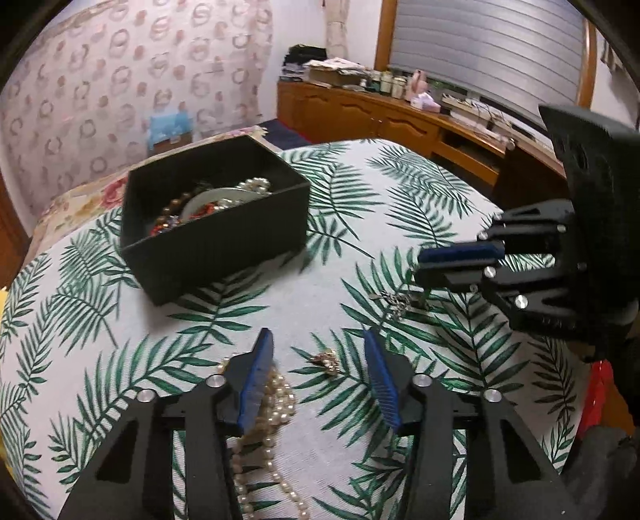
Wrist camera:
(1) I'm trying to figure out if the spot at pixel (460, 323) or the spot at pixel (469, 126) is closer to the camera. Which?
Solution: spot at pixel (460, 323)
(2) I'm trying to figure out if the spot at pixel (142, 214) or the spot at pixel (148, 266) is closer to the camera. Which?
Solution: spot at pixel (148, 266)
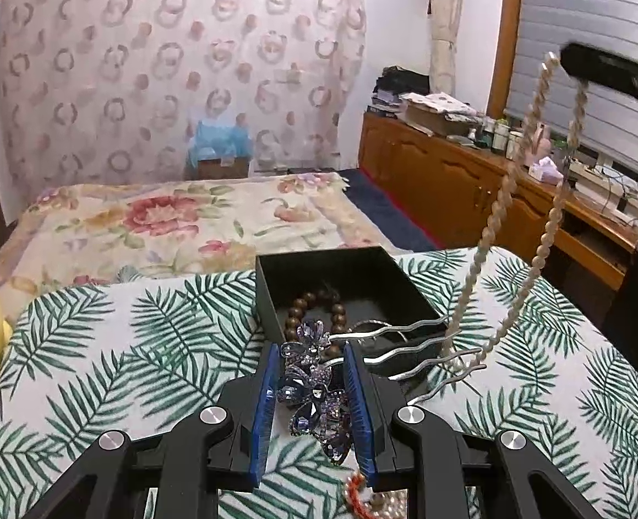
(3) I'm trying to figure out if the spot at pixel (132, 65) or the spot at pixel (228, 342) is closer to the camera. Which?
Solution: spot at pixel (228, 342)
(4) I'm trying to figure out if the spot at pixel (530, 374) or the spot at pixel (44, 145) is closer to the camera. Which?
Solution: spot at pixel (530, 374)
